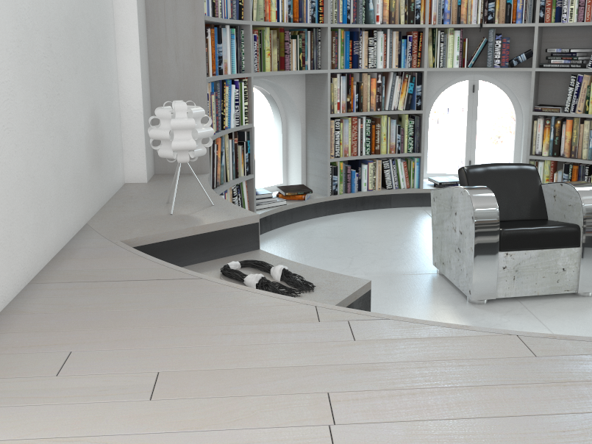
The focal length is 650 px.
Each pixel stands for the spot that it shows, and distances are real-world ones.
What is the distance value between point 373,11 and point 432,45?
670 mm

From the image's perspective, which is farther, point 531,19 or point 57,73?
point 531,19

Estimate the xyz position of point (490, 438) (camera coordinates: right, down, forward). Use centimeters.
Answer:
(39, 44, 133)

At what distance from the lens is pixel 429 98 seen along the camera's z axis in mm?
6173

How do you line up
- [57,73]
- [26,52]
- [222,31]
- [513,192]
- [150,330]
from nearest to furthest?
[150,330] < [26,52] < [57,73] < [513,192] < [222,31]

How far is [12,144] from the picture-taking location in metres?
2.09

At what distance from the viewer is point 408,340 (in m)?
1.76

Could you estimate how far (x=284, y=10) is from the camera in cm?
510

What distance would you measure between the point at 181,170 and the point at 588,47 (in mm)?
3797

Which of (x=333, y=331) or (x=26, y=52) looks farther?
(x=26, y=52)

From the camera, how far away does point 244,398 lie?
1492 millimetres

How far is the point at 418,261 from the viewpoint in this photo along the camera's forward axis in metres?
4.56

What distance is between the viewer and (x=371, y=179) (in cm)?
595

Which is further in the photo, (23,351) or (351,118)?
(351,118)

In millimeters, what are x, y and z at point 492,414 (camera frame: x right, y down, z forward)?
(421, 412, 1414)

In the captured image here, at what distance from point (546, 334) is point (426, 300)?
82.4 inches

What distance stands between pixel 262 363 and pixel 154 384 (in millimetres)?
267

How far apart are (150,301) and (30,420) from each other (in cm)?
68

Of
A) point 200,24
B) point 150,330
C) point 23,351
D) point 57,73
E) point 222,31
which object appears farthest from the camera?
point 222,31

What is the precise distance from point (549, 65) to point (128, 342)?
4.88m

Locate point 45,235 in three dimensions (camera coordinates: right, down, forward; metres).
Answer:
(-0.92, 0.05, 2.40)

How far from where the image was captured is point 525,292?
381cm

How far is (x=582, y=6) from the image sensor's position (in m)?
5.29
